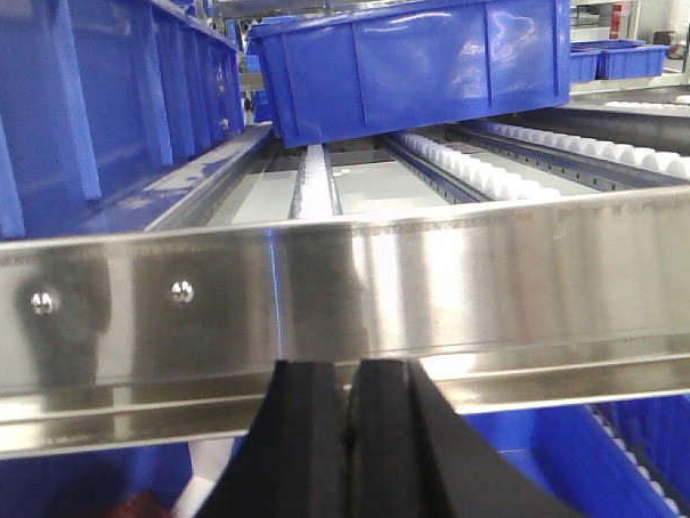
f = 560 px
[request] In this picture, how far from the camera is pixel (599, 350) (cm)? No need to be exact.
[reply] ~25cm.
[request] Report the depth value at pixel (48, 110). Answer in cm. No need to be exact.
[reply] ~30cm.
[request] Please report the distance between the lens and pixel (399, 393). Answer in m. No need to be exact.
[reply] ~0.10m.
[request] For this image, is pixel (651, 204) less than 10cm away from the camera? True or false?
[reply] False.
